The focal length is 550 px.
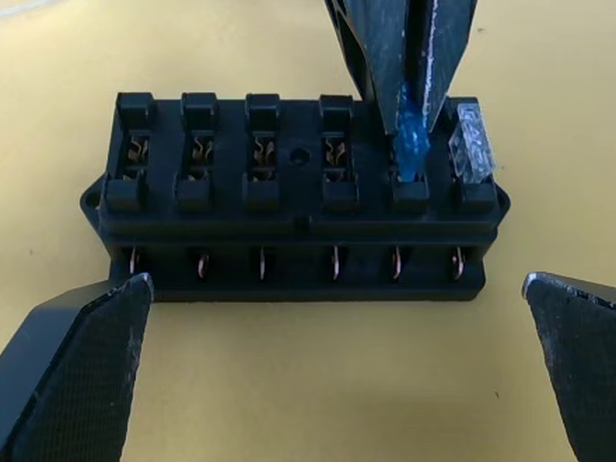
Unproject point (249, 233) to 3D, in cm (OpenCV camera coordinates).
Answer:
(-1.3, 0.0, 11.6)

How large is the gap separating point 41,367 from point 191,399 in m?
0.060

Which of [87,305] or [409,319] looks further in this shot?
[409,319]

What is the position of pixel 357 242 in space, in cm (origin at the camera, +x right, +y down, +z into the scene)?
(1.0, 0.3, 11.9)

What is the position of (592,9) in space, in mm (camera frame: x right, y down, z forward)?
(99, -77, 194)

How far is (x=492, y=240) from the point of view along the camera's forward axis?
0.387 feet

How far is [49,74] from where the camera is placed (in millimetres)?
168

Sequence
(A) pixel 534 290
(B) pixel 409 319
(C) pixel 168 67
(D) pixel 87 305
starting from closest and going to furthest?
(D) pixel 87 305
(A) pixel 534 290
(B) pixel 409 319
(C) pixel 168 67

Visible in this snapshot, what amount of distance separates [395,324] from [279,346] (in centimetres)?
2.8

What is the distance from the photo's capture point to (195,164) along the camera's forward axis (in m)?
0.122

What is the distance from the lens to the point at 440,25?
0.103 m

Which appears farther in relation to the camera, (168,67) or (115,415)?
(168,67)

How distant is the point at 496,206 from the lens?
11.7 cm

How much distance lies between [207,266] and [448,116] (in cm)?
6.4

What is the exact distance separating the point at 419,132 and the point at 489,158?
18 mm

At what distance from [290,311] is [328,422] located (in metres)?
0.027

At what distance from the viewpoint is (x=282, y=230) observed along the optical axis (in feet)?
0.379

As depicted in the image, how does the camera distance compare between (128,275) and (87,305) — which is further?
(128,275)

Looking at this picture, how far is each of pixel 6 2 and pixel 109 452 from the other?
17.3cm

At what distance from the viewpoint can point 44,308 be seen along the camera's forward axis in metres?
0.072

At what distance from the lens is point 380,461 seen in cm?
11.2

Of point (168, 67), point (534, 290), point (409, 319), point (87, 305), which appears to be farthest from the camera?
point (168, 67)

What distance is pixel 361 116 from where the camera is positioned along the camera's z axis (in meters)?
0.127
